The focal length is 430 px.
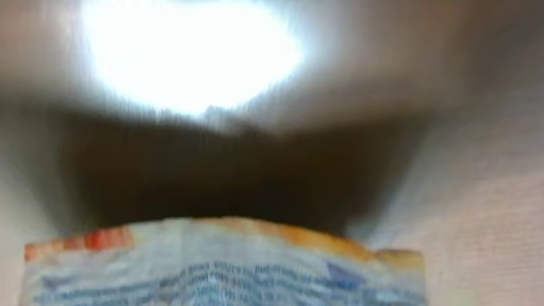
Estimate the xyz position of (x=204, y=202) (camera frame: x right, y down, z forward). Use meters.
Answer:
(-0.013, 0.010, 0.083)

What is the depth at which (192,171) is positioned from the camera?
0.075 metres

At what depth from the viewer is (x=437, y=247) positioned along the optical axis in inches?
4.32

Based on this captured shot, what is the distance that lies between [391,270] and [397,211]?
1.00 inches

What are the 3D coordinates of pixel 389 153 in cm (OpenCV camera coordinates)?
(2.0, 0.0, 7.9)

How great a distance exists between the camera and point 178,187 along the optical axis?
7.9 centimetres

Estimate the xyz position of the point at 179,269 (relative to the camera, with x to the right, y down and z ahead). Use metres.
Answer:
(-0.014, 0.017, 0.063)

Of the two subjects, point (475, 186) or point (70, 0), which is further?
point (475, 186)

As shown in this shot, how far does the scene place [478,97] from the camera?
0.071 m

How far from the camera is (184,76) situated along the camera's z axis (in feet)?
0.195

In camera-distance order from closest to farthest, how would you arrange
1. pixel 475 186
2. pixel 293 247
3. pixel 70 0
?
pixel 70 0, pixel 293 247, pixel 475 186

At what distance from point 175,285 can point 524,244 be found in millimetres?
92

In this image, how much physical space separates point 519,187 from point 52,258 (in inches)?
3.52

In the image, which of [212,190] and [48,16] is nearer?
[48,16]

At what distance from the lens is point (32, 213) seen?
79 mm

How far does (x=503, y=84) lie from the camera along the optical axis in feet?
0.228

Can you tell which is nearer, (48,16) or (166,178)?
(48,16)

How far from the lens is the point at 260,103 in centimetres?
6.6

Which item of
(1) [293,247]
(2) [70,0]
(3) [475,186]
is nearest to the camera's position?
(2) [70,0]

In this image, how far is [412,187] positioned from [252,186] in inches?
1.26

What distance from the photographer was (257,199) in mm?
84

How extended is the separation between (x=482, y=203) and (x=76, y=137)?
0.082 m
